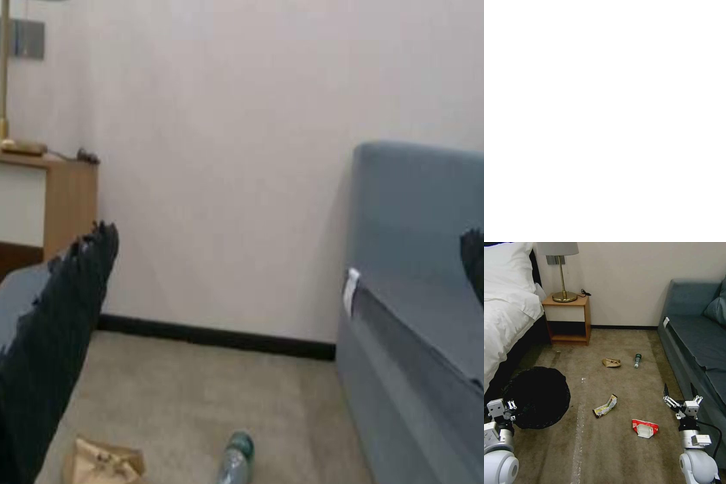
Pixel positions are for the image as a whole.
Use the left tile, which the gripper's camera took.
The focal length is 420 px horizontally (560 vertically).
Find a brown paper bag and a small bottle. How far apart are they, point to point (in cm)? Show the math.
Brown paper bag: at (102, 470), depth ~ 75.6 cm
Small bottle: at (231, 460), depth ~ 83.0 cm
Offset across the image ~ 23.1 cm
Depth offset = 83.0 - 75.6 = 7.4 cm
Straight-line distance = sqrt(offset across the image**2 + depth offset**2) = sqrt(23.1**2 + 7.4**2) = 24.3 cm
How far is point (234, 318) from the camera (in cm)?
144.8
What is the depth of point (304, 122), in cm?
139.8
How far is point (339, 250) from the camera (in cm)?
143.5
